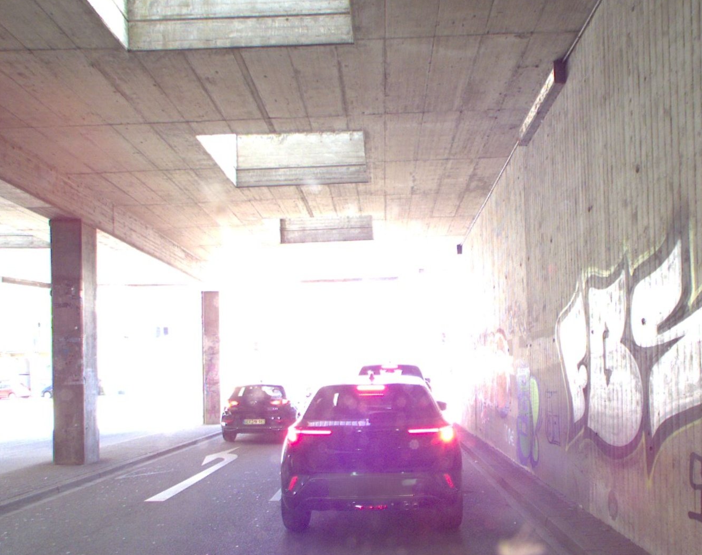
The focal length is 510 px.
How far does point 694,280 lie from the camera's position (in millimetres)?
3298

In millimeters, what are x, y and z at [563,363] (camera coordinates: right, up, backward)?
(2456, -972, -5657)

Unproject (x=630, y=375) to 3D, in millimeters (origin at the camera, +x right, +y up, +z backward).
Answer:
(2355, -808, -4072)

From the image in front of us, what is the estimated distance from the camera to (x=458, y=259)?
14422mm

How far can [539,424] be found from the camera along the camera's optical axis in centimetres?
654

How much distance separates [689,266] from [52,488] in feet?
25.1

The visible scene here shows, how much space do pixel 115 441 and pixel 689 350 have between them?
41.4ft

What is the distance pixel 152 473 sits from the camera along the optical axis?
7.98 meters

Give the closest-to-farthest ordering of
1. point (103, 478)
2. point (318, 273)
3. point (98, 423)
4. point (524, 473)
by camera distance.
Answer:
point (524, 473) → point (103, 478) → point (98, 423) → point (318, 273)

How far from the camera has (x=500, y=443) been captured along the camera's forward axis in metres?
8.87

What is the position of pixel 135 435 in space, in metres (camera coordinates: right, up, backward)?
(-5.71, -4.23, -13.69)

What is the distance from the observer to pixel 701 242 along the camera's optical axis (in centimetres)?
325

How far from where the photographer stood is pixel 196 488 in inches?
268

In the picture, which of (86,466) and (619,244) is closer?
(619,244)

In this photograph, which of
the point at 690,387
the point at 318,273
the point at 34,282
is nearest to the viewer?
the point at 690,387

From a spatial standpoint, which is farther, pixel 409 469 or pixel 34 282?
pixel 34 282

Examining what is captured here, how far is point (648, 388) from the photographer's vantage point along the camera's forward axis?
3.81 m

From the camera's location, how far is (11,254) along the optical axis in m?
14.5

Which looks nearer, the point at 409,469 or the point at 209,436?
the point at 409,469

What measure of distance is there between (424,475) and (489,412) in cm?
591

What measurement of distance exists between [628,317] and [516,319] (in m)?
3.77

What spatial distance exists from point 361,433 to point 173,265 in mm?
9543

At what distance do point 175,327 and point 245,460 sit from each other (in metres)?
42.7
